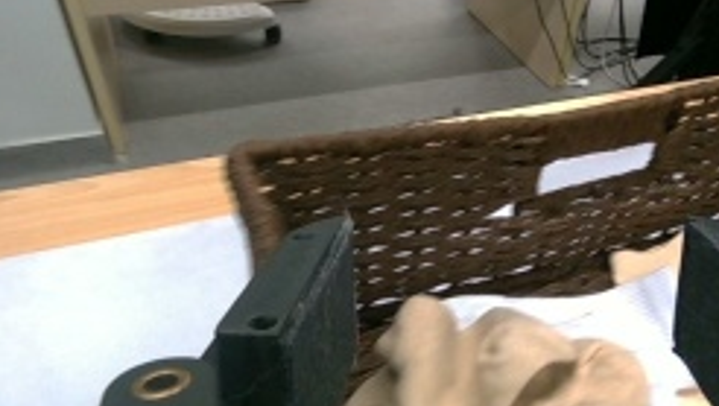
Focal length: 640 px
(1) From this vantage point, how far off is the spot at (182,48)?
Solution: 6.6 feet
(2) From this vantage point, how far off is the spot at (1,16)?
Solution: 4.3 feet
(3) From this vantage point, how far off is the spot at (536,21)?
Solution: 5.9 feet
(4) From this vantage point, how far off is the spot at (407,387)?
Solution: 0.8 feet
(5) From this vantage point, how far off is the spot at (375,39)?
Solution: 6.7 feet
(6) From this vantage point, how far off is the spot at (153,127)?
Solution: 5.5 feet
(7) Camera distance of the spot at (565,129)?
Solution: 1.0 feet
